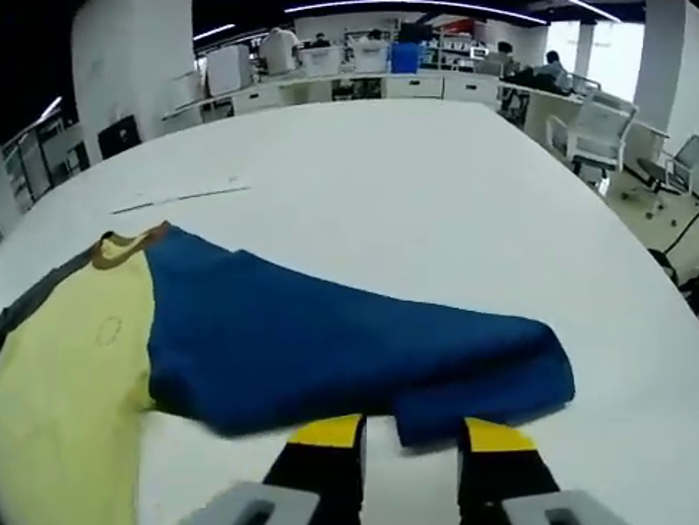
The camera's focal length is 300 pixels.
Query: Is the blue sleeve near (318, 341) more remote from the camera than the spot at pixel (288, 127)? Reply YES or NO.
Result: NO
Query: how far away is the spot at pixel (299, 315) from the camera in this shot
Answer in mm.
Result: 182
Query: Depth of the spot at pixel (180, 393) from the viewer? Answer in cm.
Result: 14.5
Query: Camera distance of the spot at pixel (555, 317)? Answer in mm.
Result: 164
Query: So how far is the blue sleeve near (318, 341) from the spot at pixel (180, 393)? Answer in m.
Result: 0.091
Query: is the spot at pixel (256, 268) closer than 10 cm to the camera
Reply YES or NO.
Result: NO
